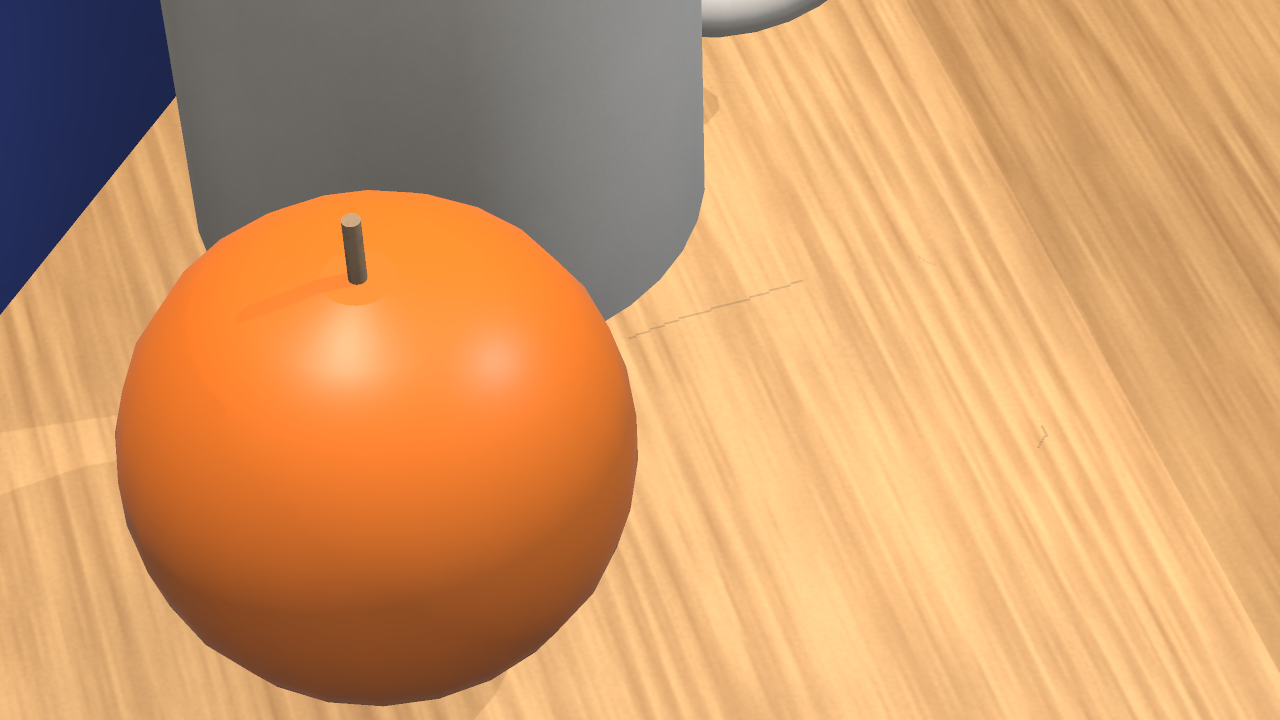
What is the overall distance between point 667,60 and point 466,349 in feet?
0.266

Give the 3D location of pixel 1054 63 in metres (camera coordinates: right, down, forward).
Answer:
(0.066, -0.047, 0.560)

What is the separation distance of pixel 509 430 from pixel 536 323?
0.052 ft

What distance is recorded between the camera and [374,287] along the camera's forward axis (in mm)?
440

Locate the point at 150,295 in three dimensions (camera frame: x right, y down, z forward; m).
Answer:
(-0.074, -0.010, 0.530)

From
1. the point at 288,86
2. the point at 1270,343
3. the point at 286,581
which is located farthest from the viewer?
the point at 1270,343

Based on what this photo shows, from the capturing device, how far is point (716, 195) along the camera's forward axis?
54.2 cm

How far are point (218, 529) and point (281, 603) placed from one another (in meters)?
0.012

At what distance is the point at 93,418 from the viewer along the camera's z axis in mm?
513

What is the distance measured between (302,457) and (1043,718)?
0.360 feet

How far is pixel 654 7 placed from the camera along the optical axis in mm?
491

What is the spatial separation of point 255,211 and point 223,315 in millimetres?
68

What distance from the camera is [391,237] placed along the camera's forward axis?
17.62 inches

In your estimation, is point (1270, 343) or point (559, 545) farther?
point (1270, 343)

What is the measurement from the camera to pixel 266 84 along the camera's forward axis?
48.6 cm

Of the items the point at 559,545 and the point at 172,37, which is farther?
the point at 172,37

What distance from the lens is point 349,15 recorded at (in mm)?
470

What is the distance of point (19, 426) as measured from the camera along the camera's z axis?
51.2cm

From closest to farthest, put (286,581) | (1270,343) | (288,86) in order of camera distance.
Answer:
(286,581), (288,86), (1270,343)

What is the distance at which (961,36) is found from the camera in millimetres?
565

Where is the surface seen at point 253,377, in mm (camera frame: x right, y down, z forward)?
(-48, 2, 436)

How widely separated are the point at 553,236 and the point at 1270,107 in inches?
4.86
